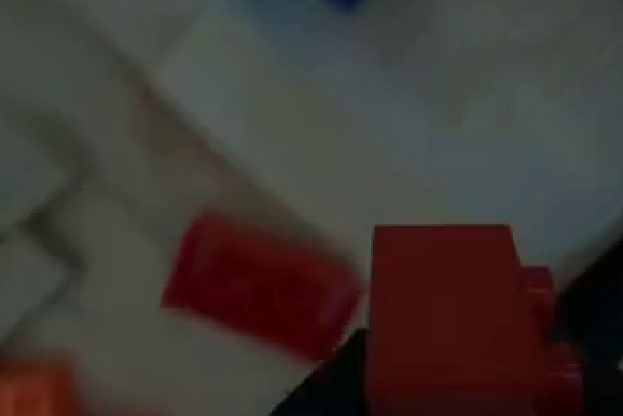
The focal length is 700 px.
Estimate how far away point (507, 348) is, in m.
0.088
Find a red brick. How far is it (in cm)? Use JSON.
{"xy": [453, 350], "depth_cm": 8.8}
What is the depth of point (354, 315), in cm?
25.1
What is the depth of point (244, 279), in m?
0.244
